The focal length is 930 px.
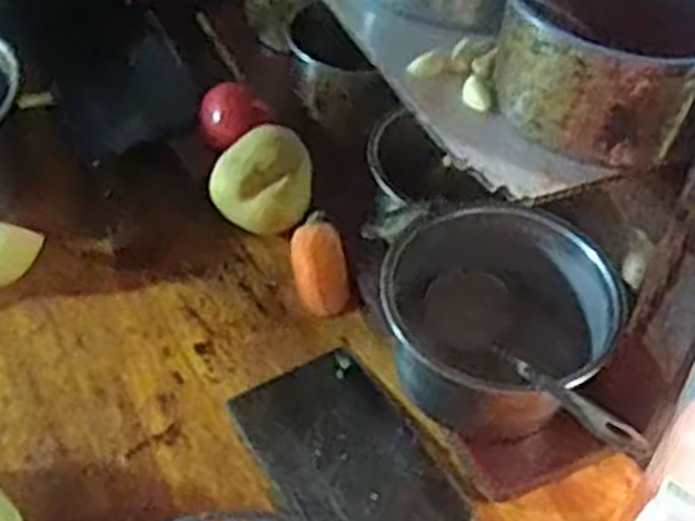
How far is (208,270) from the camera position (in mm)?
765

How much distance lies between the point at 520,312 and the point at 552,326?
25 millimetres

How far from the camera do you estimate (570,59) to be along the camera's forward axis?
0.460m

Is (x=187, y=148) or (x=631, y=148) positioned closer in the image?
(x=631, y=148)

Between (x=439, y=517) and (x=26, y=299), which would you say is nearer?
(x=439, y=517)

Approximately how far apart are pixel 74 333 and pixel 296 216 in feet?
0.624

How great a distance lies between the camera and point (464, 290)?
2.190 ft

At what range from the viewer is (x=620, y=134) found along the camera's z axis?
1.592 ft

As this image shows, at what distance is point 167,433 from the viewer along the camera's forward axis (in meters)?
0.639

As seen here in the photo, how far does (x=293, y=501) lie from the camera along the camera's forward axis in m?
0.609

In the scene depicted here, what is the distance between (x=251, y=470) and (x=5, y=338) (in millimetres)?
213

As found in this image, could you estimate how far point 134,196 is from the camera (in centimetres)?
76.5

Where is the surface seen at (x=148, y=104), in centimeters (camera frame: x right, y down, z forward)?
(-17.3, -13.6, 81.4)

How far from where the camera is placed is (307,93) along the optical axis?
2.515 feet

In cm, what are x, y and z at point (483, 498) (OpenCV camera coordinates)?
(8.9, 15.7, 61.3)

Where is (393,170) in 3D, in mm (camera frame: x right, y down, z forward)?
(36, -70, 728)

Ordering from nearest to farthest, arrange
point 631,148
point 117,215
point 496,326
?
point 631,148 < point 496,326 < point 117,215

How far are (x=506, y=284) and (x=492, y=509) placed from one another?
0.155 meters

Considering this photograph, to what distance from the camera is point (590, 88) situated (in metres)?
0.467

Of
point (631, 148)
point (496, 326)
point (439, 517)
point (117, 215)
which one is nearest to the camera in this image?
point (631, 148)

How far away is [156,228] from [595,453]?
37.9cm

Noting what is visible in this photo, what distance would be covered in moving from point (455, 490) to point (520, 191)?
0.748 ft

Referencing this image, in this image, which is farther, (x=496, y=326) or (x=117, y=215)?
(x=117, y=215)
